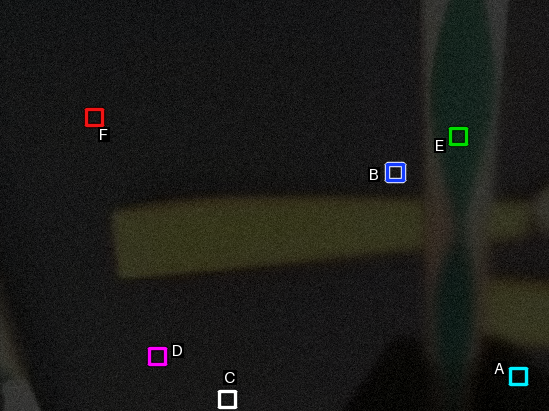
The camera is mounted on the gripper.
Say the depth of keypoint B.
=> 19.2 centimeters
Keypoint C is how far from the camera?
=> 21.7 centimeters
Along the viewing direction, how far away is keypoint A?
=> 8.2 centimeters
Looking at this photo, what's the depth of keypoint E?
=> 9.2 centimeters
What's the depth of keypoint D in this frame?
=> 21.1 centimeters
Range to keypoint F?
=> 18.7 centimeters
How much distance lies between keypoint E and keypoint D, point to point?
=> 14.4 centimeters
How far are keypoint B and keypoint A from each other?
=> 11.4 centimeters
